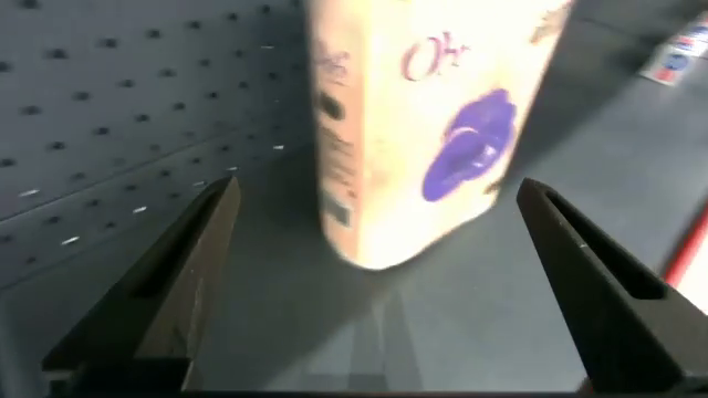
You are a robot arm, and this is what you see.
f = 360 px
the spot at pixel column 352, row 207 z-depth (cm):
23
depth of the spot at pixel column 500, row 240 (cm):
30
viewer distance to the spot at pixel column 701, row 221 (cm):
32
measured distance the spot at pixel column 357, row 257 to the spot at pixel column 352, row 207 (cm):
5
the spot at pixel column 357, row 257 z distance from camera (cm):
27
